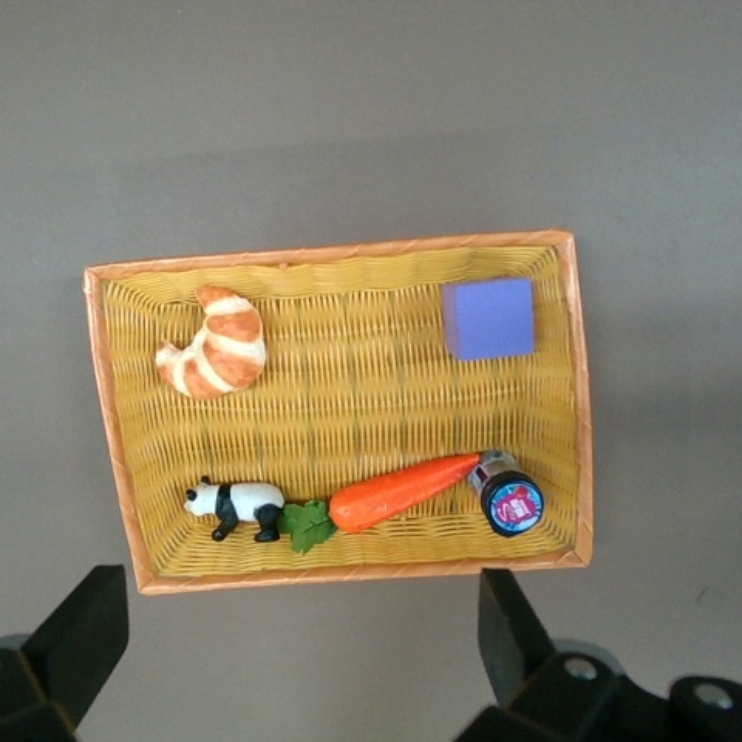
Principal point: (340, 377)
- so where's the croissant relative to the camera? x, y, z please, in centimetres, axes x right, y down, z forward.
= [-9.8, -1.5, 50.0]
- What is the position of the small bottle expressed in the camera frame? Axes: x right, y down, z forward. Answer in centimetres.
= [13.7, 9.9, 47.6]
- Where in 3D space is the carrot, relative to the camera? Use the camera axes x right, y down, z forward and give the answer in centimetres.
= [2.1, 11.2, 53.3]
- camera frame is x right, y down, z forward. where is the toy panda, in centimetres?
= [-8.0, 11.1, 53.6]
